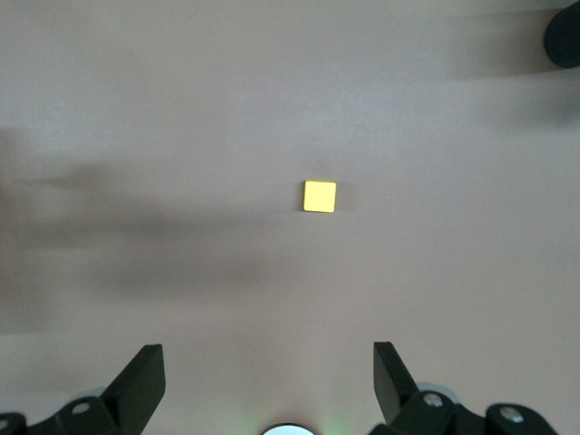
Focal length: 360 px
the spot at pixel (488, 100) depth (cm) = 61
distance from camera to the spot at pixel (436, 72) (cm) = 60
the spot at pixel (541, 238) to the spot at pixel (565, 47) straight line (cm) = 32
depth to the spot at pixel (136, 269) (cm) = 67
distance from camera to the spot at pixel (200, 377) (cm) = 70
